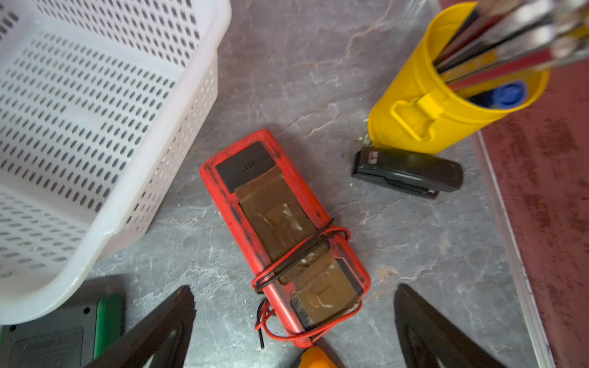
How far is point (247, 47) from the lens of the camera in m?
0.29

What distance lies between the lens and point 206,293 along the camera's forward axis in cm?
21.6

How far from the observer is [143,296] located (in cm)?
21.3

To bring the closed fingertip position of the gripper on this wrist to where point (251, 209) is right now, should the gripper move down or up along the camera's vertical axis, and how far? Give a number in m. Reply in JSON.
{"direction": "up", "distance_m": 0.024}

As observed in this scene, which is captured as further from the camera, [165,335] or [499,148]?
[499,148]

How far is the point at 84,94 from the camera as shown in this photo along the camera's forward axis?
258mm

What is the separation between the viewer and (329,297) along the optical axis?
0.18 meters

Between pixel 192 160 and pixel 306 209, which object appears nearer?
pixel 306 209

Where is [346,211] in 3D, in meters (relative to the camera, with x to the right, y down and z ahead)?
(0.065, 0.034, 0.241)

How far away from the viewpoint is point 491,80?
11.9cm

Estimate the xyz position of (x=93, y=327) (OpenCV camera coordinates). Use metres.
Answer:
(-0.177, 0.123, 0.184)

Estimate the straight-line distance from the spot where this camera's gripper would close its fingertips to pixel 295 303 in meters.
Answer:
0.10

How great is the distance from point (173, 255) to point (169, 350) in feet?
0.53

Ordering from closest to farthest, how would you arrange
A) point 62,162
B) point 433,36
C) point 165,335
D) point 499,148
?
point 165,335, point 433,36, point 62,162, point 499,148

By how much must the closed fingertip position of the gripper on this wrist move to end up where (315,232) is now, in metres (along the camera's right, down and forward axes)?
(0.023, -0.003, 0.105)

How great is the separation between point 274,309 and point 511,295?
0.26 m

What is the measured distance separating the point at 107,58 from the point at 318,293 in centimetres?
37.5

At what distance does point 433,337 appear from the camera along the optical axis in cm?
6.6

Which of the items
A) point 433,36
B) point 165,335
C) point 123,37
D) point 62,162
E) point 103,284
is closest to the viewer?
point 165,335

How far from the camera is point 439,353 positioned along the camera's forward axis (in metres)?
0.06

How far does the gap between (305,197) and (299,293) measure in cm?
8.2

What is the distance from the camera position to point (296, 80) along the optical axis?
281mm

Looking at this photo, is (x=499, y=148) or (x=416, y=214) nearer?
(x=416, y=214)

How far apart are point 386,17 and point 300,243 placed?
1.108 ft

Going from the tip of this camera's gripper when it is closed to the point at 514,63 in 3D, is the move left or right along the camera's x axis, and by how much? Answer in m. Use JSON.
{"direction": "right", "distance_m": 0.108}

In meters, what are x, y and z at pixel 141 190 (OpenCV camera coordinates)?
(-0.106, 0.007, 0.147)

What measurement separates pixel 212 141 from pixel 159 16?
0.13 m
